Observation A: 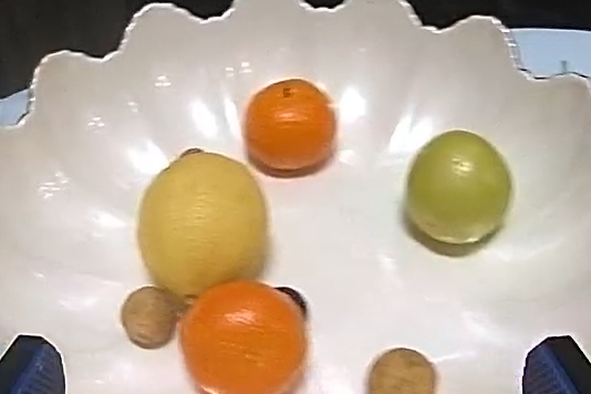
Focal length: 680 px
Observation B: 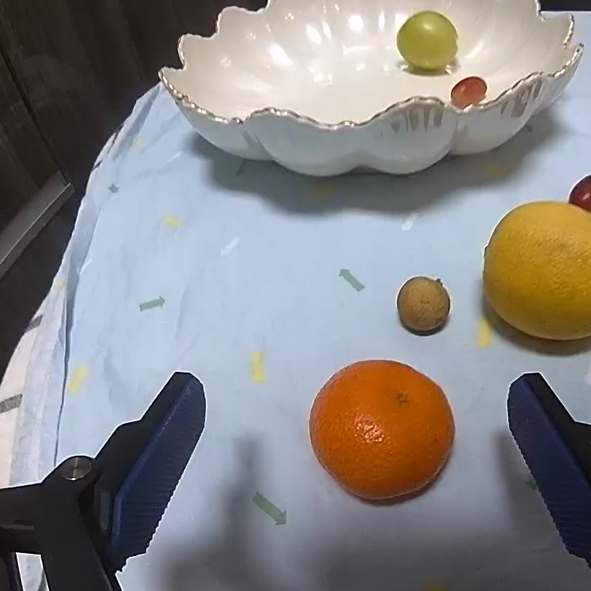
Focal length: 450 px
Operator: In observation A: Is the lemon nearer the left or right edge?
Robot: left
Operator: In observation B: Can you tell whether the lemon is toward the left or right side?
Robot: right
